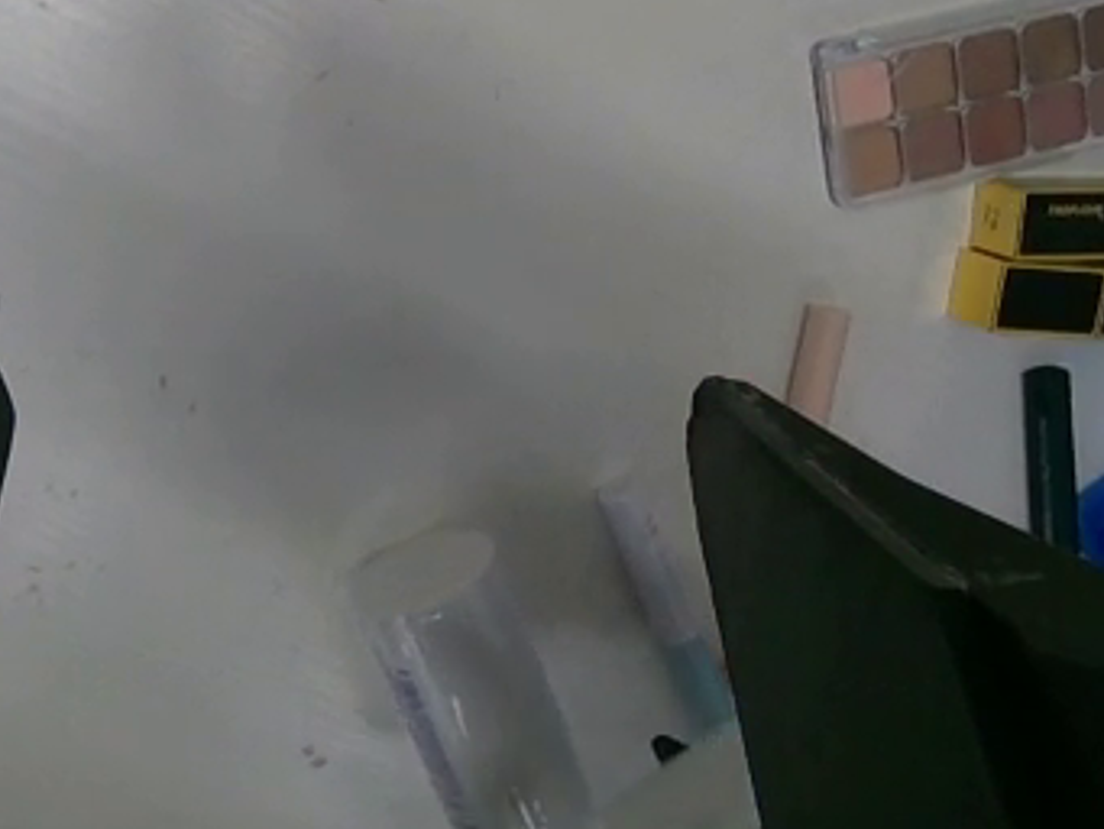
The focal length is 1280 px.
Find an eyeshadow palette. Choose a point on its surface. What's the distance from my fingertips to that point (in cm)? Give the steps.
Where the fingertips would meet: at (339, 397), depth ≈ 14.9 cm
Eyeshadow palette: at (943, 98), depth ≈ 38.4 cm
Forward = object depth − fingertip depth = 38.4 − 14.9 = 23.5 cm
Right of the fingertips ≈ 17.3 cm
Down from the fingertips ≈ -6.4 cm
Straight-line distance = √(forward² + right² + down²) = √(23.5² + 17.3² + (-6.4)²) = 29.9 cm
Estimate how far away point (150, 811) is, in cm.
39.0
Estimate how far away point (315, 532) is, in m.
0.381
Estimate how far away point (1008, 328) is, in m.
0.383
